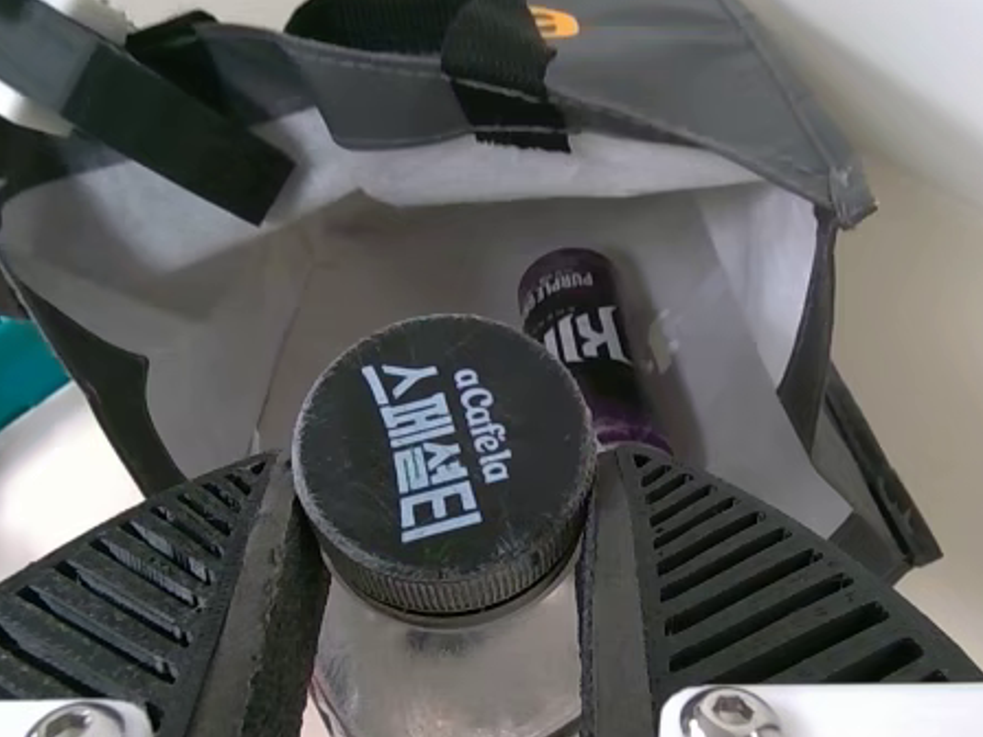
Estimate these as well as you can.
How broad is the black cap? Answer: 3.6 cm.
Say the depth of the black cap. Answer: 10.7 cm.
